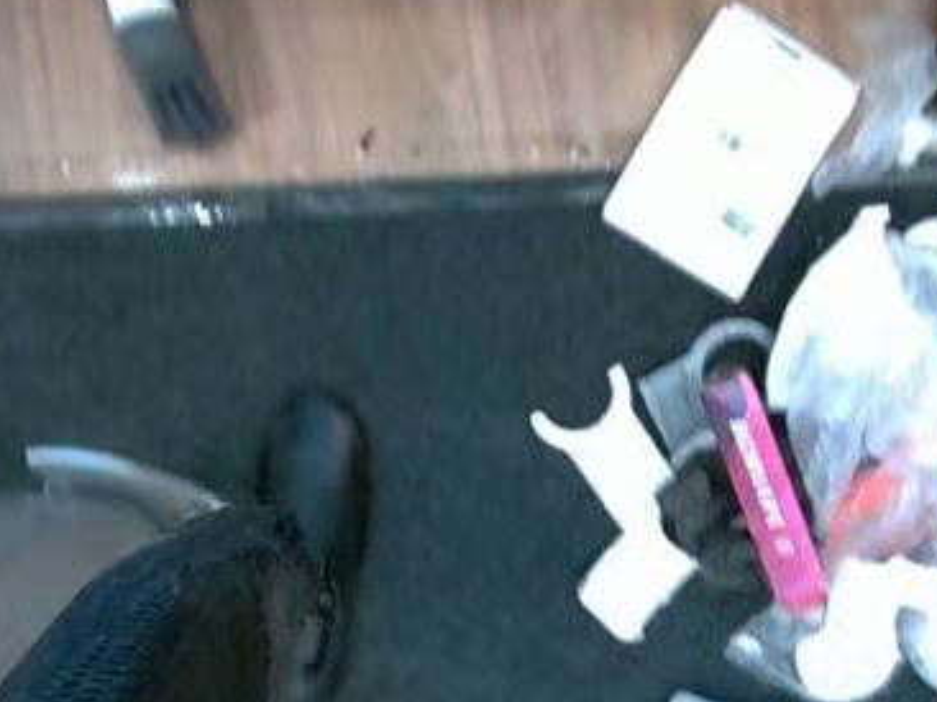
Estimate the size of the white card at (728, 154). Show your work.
Real size ≈ 15.3 cm
Edge pixels: (666, 261), (795, 42)
Apparent size = √((795 − 666)² + (261 − 42)²) = 254 px
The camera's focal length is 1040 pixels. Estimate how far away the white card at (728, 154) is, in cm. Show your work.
Distance = focal length × real size / apparent size = 1040 × 15.3 / 254 = 62.6 cm
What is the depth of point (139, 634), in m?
0.071
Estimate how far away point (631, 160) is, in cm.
63.2
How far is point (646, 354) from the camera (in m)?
0.657
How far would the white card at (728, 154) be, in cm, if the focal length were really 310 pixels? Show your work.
Distance = focal length × real size / apparent size = 310 × 15.3 / 254 = 18.7 cm
